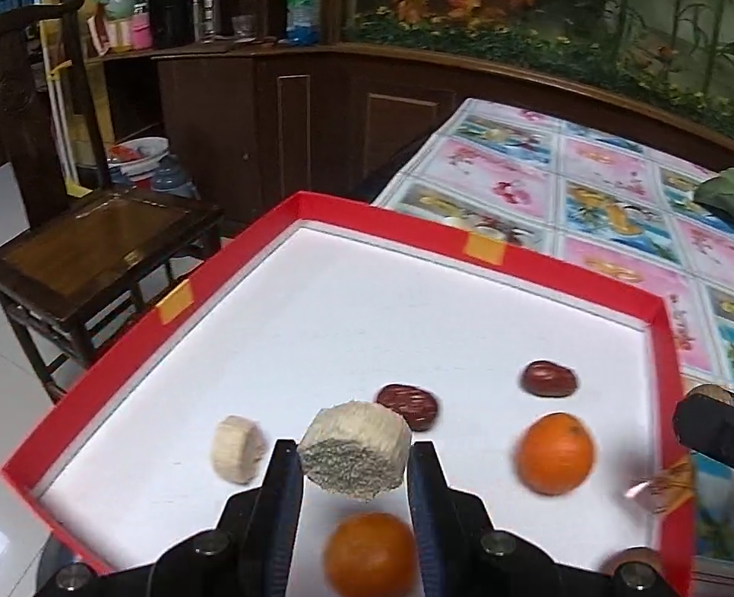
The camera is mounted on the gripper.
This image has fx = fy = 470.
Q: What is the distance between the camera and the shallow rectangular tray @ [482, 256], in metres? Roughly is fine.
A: 0.30 metres
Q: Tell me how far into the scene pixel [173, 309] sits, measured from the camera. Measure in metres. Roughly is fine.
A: 0.23 metres
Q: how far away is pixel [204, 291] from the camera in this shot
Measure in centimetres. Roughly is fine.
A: 25 centimetres
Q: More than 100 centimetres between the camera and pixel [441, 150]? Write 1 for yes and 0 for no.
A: 0
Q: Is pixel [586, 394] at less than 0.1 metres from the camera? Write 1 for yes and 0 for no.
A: 0
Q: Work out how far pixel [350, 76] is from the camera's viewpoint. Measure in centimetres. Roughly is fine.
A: 139 centimetres
